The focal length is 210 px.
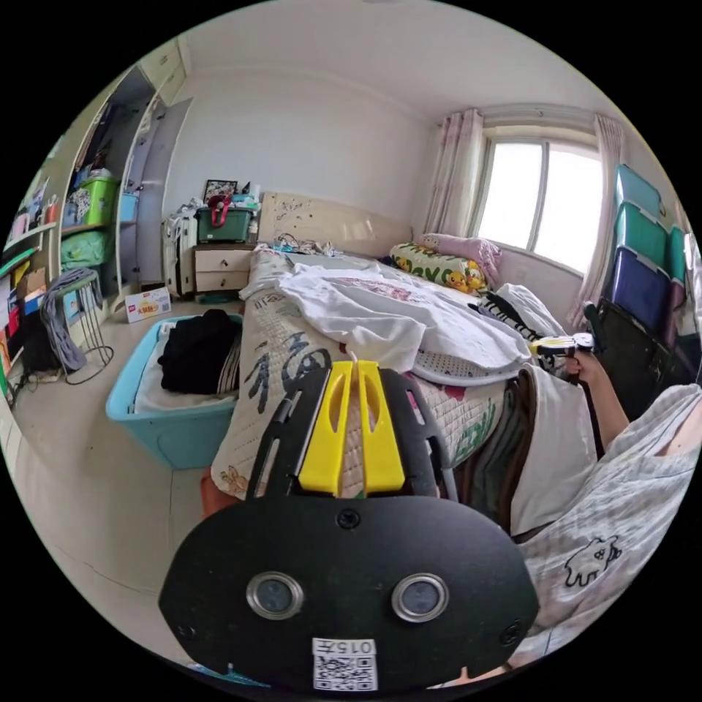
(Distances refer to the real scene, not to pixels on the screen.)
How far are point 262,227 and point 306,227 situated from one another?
1.860 feet

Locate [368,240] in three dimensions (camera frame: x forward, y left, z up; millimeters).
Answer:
(2741, -234, 1740)

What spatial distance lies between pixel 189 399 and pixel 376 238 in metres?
3.092

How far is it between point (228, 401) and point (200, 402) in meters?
0.146

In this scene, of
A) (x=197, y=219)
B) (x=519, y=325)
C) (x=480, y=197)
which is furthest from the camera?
(x=480, y=197)

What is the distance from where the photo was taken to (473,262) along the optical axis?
5.646 ft

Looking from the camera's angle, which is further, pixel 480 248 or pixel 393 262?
pixel 393 262

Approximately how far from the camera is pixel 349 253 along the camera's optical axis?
2.689 meters

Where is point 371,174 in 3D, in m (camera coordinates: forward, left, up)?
(2.256, -0.260, 2.656)

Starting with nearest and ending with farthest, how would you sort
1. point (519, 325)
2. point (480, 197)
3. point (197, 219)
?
point (519, 325)
point (197, 219)
point (480, 197)

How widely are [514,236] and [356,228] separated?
2145mm

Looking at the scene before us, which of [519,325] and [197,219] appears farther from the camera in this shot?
[197,219]

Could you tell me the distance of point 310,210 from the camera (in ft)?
7.388

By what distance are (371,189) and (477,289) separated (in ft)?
6.895

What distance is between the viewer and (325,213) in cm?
234.4

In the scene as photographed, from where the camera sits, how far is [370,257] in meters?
2.838

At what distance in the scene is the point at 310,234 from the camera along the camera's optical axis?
7.786 ft

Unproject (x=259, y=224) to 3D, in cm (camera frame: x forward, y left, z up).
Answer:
(206.1, 114.8, 163.9)

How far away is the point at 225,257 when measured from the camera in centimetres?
165.7

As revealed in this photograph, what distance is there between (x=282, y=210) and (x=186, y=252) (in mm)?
1275

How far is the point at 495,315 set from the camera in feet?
2.558

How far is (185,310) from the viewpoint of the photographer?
5.134 ft
